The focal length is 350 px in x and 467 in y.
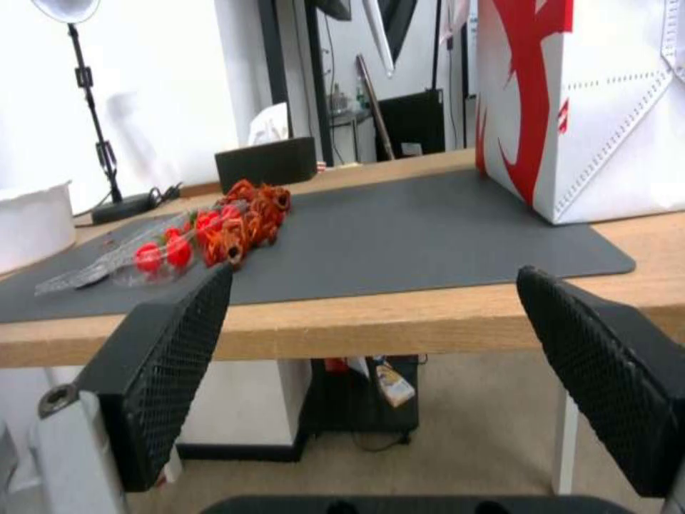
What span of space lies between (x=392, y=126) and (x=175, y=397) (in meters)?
2.885

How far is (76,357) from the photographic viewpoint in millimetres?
317

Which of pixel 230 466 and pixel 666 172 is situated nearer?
pixel 666 172

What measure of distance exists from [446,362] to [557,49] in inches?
51.90

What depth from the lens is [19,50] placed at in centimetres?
99.5

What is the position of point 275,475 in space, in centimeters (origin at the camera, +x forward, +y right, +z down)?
(117.9, -23.3, 55.5)

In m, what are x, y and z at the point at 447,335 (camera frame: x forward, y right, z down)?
(0.237, 0.070, 0.040)

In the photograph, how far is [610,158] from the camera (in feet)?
1.010

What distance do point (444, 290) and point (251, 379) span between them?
1.046 m

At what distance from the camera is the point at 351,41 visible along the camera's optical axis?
2.719 meters

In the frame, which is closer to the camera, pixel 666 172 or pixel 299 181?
pixel 666 172

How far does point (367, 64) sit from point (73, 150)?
2.177 meters

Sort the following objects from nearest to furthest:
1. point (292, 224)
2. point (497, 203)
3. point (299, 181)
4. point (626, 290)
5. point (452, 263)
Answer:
point (626, 290)
point (452, 263)
point (497, 203)
point (292, 224)
point (299, 181)

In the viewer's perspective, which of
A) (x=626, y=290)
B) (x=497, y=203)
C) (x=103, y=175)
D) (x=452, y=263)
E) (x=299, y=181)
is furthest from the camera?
(x=103, y=175)

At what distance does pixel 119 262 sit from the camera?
40.1 cm

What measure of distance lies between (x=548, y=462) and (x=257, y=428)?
949 mm

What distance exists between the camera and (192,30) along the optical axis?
884 mm

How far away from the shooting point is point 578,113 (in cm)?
30.1

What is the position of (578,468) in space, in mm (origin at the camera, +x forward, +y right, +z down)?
(1009, 684, 462)

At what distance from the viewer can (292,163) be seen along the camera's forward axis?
82.3cm

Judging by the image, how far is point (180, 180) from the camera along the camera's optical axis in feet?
3.301

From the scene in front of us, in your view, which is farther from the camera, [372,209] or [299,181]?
[299,181]

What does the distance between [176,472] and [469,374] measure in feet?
3.765
